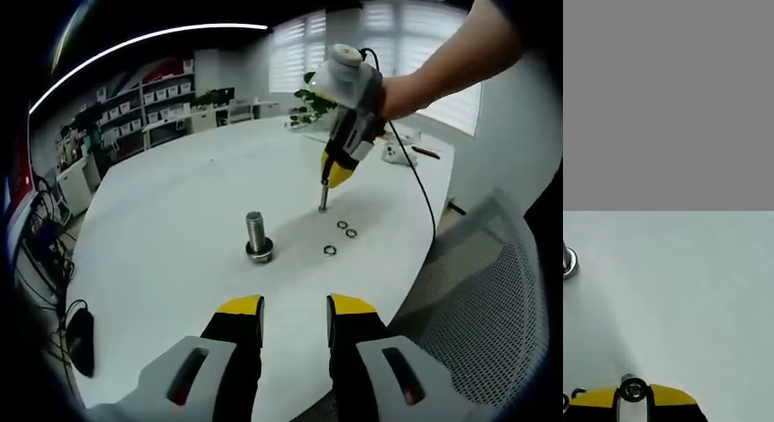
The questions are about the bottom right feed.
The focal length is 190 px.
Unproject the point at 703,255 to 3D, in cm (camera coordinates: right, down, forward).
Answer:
(4.8, -7.7, 23.7)

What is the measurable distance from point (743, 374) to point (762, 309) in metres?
0.092

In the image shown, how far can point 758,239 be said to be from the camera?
0.281m

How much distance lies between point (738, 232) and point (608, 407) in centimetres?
29.5

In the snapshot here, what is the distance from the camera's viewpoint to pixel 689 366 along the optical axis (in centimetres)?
19.6

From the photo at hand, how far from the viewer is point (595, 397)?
0.089 m

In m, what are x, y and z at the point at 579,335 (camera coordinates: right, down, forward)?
(-0.087, 0.019, 0.174)

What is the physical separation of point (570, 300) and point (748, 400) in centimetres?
23.8

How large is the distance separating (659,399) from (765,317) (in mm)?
207

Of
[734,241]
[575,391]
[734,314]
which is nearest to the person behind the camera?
[575,391]

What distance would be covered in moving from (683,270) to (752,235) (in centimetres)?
16.0

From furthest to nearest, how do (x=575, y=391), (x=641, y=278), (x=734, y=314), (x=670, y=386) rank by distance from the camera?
(x=734, y=314) > (x=641, y=278) > (x=670, y=386) > (x=575, y=391)

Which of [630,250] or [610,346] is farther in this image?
[630,250]

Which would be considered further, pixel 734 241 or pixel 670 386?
pixel 734 241

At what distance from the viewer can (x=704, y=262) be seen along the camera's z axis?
234mm

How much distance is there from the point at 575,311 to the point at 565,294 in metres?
0.023

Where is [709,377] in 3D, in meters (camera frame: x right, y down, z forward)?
(0.047, 0.066, 0.199)

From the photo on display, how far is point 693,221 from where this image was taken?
0.825 ft

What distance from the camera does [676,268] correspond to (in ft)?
0.726

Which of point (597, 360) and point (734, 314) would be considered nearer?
point (597, 360)

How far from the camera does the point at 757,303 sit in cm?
24.2

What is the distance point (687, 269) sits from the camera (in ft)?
0.739

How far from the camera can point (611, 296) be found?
0.192 m
